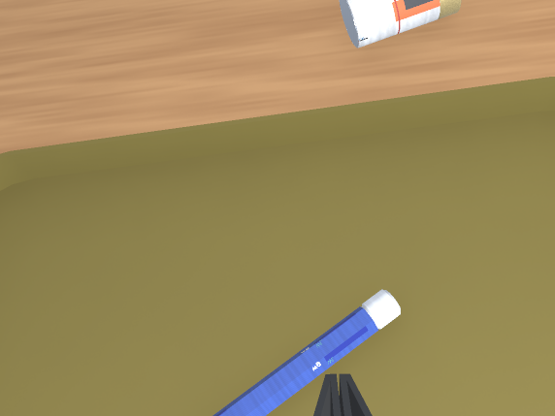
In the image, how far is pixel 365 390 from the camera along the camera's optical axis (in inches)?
7.91

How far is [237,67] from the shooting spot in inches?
11.30

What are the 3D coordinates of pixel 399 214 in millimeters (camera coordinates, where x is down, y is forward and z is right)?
(3, 230, 48)

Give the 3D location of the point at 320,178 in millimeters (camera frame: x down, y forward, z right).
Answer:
(-12, 245, 18)

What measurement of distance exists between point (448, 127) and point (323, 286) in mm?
87

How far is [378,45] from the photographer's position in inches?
10.90

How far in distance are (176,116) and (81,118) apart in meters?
0.048

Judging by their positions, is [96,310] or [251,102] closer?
[96,310]

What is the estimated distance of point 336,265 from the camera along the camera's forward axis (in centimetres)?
22.5

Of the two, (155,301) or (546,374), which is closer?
(546,374)

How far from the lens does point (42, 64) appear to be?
0.313 meters

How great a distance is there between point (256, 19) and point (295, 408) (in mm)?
191

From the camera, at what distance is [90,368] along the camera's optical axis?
22.5 centimetres

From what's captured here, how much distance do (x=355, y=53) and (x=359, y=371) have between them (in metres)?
0.149

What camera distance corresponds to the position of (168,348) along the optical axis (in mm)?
223

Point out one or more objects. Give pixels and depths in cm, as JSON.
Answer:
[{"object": "pencil", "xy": [296, 371], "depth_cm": 19.8}, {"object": "tray", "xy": [294, 226], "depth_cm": 23.6}, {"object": "battery", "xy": [396, 6], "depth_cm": 25.7}]

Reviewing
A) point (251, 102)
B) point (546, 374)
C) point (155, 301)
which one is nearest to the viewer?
point (546, 374)

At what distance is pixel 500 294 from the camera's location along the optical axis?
207 millimetres
